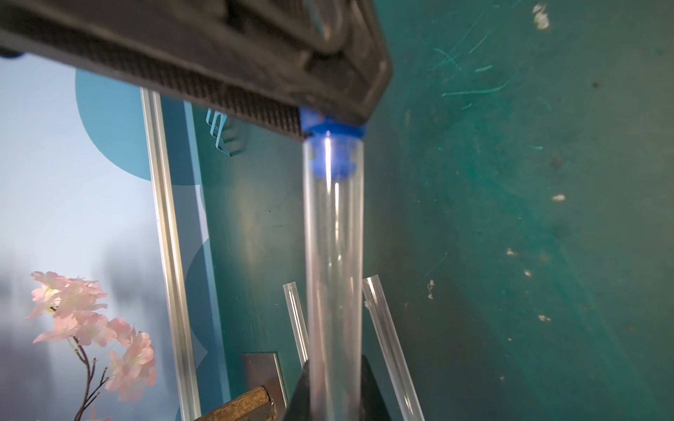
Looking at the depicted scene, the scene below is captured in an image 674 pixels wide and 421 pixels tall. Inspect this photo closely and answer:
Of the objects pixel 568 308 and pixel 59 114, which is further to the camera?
pixel 59 114

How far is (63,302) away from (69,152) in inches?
10.60

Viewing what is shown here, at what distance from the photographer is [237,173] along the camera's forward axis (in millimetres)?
373

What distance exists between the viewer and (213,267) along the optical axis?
506 millimetres

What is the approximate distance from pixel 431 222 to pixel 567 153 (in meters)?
0.069

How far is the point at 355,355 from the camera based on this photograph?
0.067 metres

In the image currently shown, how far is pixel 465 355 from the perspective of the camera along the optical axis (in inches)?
5.68

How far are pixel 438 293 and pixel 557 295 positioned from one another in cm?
5.7

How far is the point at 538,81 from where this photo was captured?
11.1cm

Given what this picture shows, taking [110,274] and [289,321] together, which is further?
[110,274]

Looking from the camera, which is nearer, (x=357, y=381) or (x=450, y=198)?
(x=357, y=381)

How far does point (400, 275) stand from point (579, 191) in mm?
103

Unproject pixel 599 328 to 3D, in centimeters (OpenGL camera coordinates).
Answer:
(11.7, -4.0, -10.3)

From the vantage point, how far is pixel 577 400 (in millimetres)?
109

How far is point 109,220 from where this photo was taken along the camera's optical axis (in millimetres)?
433

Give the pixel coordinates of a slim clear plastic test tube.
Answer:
(333, 254)

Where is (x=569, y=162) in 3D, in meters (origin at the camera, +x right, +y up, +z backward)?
(0.106, 0.028, -0.105)

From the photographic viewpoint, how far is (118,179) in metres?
0.447
